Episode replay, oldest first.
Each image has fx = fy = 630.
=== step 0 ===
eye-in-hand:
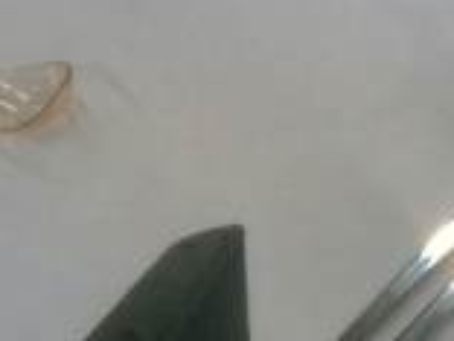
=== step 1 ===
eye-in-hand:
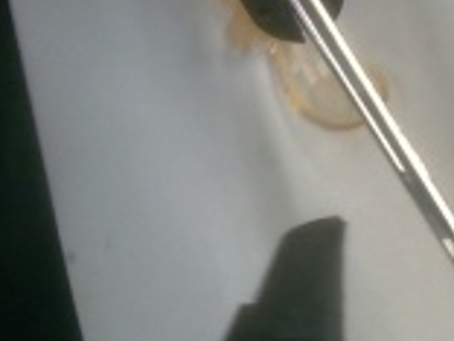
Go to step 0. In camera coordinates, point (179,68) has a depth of 8.4 inches.
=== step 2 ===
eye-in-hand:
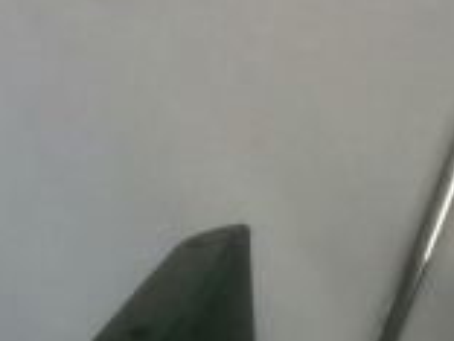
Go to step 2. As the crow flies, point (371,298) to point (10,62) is 3.9 inches.
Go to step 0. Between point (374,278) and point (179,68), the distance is 3.7 inches.
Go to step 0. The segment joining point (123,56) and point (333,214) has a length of 3.5 inches.
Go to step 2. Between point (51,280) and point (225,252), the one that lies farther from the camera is point (51,280).
